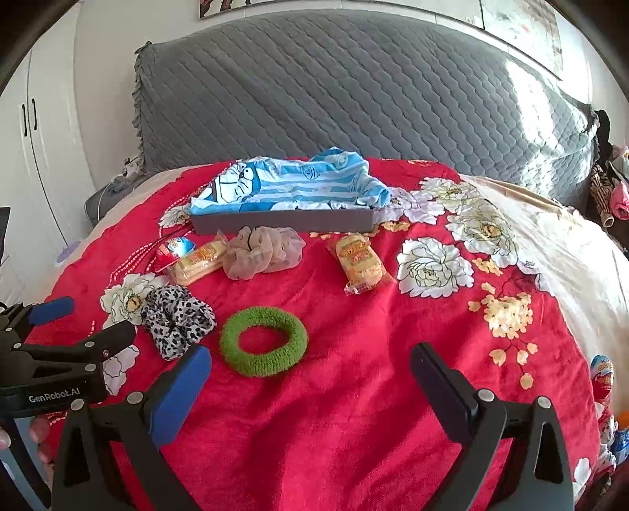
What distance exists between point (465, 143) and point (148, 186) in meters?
1.047

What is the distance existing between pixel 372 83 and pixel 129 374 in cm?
85.3

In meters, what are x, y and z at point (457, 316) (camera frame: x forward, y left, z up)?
(0.208, -0.146, -0.042)

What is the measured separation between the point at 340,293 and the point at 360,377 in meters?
0.098

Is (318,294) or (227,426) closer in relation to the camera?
(227,426)

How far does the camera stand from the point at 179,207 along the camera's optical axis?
17.34 inches

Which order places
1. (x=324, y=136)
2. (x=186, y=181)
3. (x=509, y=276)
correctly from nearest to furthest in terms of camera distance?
(x=509, y=276) < (x=186, y=181) < (x=324, y=136)

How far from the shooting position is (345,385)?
176 millimetres

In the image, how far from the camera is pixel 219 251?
0.303 meters

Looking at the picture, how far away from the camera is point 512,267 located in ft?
0.817

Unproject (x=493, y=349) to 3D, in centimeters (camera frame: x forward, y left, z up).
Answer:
(17.2, -17.0, -7.0)

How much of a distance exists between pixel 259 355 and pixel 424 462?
0.513 feet

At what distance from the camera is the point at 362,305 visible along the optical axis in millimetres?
232

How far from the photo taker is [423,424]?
14.2 cm

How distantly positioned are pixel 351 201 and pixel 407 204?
0.329ft

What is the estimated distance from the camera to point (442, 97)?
52.3 cm

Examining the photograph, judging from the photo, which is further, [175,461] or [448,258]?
[448,258]

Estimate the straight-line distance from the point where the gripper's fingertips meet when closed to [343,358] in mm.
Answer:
76

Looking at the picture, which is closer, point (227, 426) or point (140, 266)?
point (227, 426)

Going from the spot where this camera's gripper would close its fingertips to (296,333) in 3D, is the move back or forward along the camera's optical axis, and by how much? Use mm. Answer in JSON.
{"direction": "forward", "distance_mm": 76}

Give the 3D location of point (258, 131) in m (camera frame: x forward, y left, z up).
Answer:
(0.657, 0.170, 0.454)

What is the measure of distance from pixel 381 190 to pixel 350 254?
0.113 m

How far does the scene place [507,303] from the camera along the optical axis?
0.650 feet

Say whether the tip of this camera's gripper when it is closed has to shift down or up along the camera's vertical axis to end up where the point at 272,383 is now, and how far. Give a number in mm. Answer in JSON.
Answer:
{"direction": "down", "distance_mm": 52}

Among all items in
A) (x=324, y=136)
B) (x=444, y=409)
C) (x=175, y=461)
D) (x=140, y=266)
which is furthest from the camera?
(x=324, y=136)

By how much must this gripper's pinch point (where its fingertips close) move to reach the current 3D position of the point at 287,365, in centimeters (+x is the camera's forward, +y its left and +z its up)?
(5.6, 2.1, -3.7)

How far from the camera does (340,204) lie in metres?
0.331
